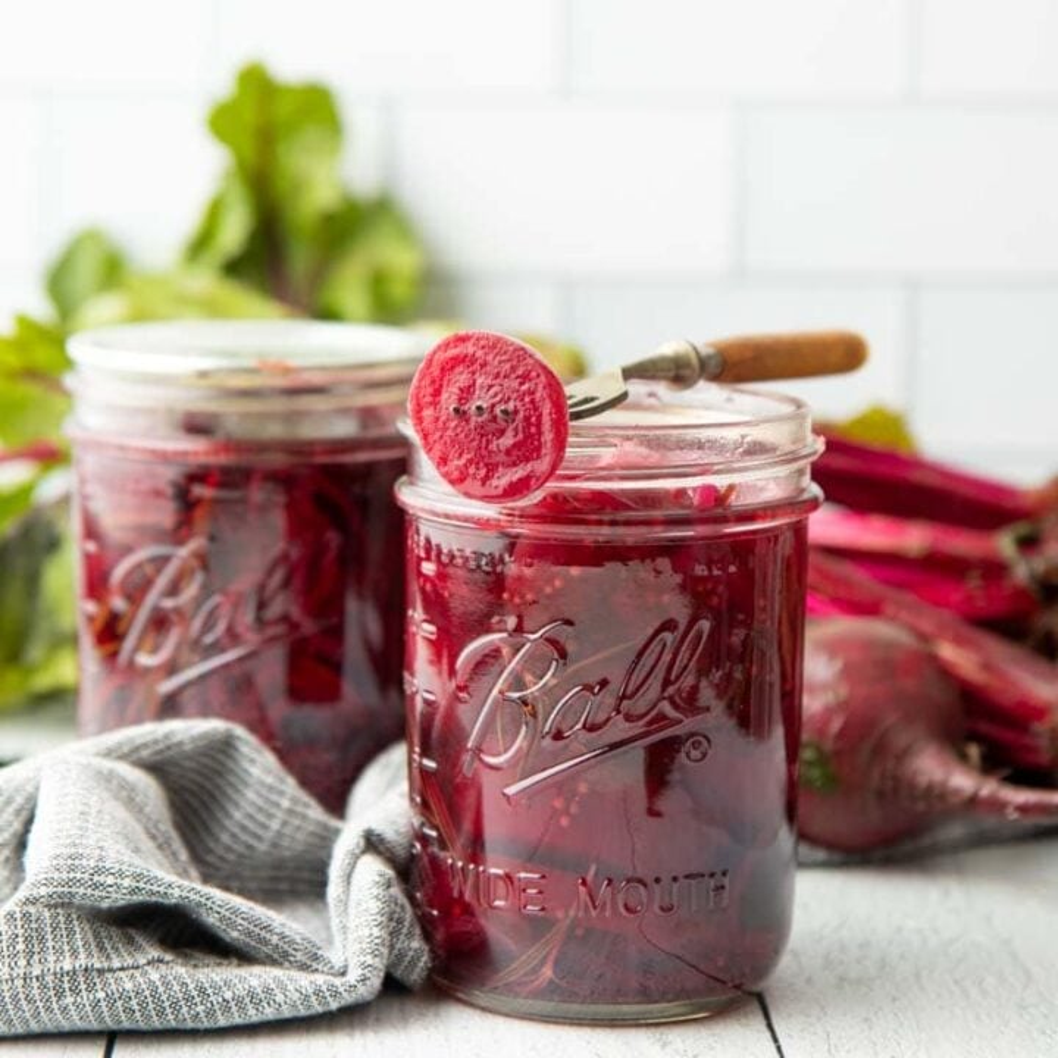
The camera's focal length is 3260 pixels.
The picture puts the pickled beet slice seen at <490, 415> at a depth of 66.8 cm.
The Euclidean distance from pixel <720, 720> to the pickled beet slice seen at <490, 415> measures 8.4 cm.
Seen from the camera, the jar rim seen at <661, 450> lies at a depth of 68.8 cm.
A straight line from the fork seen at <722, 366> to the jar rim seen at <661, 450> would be 4.6 cm long.
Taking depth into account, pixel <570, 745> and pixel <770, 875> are 5.9 cm apart.
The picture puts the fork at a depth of 72.7 cm.
